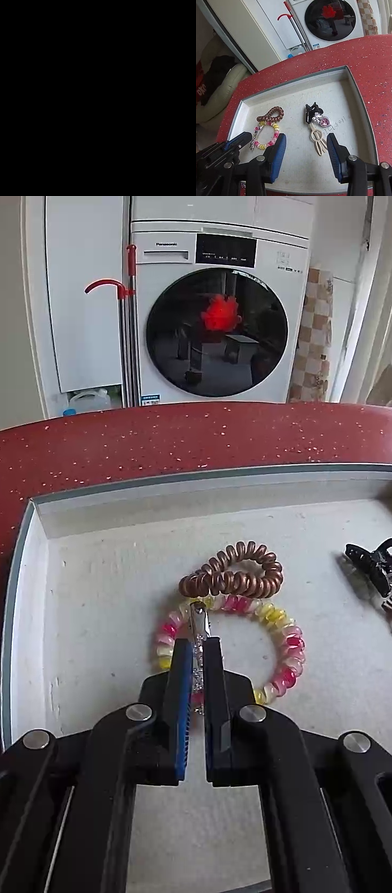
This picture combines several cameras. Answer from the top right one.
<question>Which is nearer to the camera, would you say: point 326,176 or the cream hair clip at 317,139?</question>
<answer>point 326,176</answer>
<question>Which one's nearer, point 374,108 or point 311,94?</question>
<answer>point 374,108</answer>
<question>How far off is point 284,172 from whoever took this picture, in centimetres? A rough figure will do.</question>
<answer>16 centimeters</answer>
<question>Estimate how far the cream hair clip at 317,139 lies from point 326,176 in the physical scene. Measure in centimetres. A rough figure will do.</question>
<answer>6 centimeters</answer>
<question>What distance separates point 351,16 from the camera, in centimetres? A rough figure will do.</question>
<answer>79 centimeters</answer>
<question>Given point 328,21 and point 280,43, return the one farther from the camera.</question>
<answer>point 280,43</answer>
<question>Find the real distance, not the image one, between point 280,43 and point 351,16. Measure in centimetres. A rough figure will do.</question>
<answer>77 centimeters</answer>
